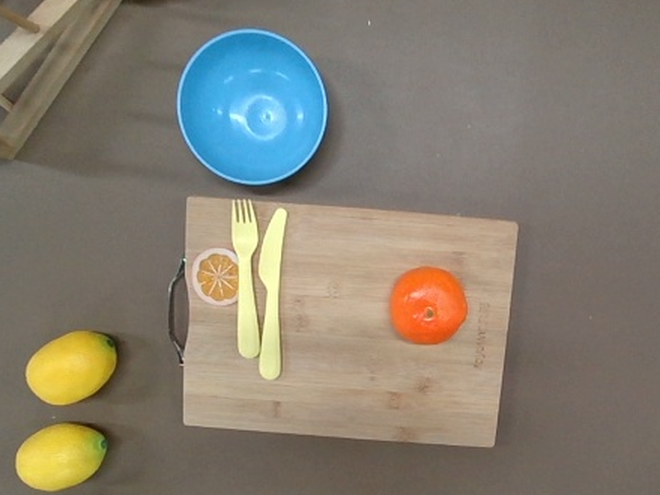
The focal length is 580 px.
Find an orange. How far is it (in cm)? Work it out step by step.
Position in the image: (429, 304)
Opposite edges: (390, 305), (466, 305)
Span in pixels = 466 - 390 = 76 px
True span ≈ 7.2 cm
Depth = focal length × true span / span in pixels = 580 × 7.2 / 76 = 54.9 cm
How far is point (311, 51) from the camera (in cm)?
56.5
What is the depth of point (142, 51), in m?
0.563
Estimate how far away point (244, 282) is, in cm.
58.1
